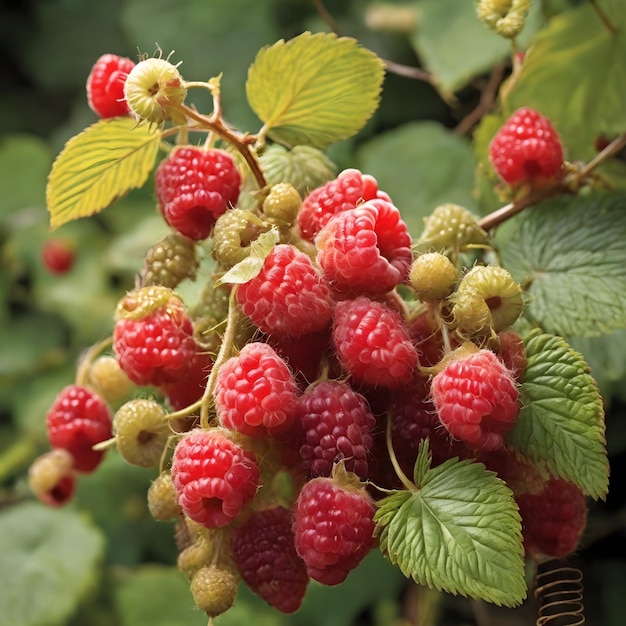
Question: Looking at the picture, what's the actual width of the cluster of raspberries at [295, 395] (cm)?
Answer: ~10.4 cm

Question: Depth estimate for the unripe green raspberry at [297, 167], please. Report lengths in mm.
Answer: ~352 mm

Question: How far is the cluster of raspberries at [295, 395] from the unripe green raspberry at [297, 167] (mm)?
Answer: ~77 mm

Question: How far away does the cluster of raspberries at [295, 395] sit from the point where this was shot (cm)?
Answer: ~30.1 cm

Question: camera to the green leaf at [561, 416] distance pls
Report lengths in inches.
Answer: ~11.9 in

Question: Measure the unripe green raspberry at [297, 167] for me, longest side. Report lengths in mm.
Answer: ~21 mm

